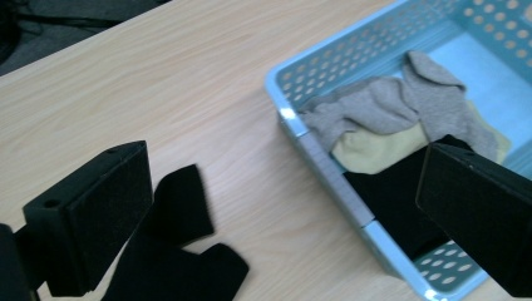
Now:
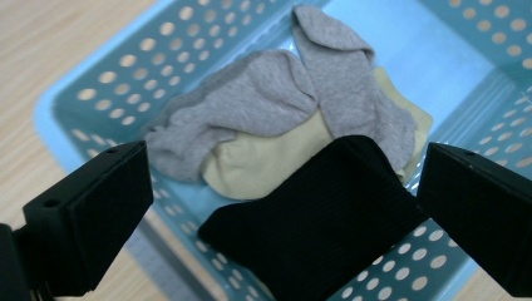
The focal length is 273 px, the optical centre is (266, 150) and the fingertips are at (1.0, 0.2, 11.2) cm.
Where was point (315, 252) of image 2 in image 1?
[417, 214]
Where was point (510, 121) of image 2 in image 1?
out of view
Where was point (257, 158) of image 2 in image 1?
[370, 148]
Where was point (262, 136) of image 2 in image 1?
[377, 132]
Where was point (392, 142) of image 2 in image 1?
[481, 148]
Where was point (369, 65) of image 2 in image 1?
[462, 96]
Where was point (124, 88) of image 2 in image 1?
[300, 79]
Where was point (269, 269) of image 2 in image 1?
[383, 217]
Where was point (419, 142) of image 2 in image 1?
[500, 157]
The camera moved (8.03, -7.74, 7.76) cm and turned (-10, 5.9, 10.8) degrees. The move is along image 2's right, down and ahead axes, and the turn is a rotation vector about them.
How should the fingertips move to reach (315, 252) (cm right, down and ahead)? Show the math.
In image 1: (417, 214)
Lens distortion: small
With the camera's turn undone = (417, 214) rotated by (10, -5.9, -10.8) degrees = (384, 139)
Shift in y = 139 − 252 = -113 px
Pixels from centre = 139 − 150 = -11 px
Depth = (focal length × move down − pixels from centre × move ahead) / shift = (273 × (-7.74) − (-11) × 7.76) / (-113) = (-2113.02 − (-85.36)) / (-113) = -2027.66 / (-113) = 17.9 cm
Right of the camera = (x − centre x) × depth / focal length = (315 − 266) × 17.9 / 273 = 3.2 cm
Down from the camera = (y − centre y) × depth / focal length = (252 − 150) × 17.9 / 273 = 6.7 cm
Offset = (right, down, depth) − fingertips = (3.2, 6.7, 17.9) − (1.0, 0.2, 11.2) = (2.2, 6.5, 6.7) cm
If I closed now, would that point be between the fingertips? no
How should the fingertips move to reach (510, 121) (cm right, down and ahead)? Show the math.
In image 1: out of view, so can't triangulate
Depth by eye ≈ 19.8 cm
Right of the camera ≈ 17.9 cm
Down from the camera ≈ -2.2 cm
Offset = (right, down, depth) − fingertips = (17.9, -2.2, 19.8) − (1.0, 0.2, 11.2) = (16.9, -2.4, 8.6) cm
If I closed now, would that point be between the fingertips? no
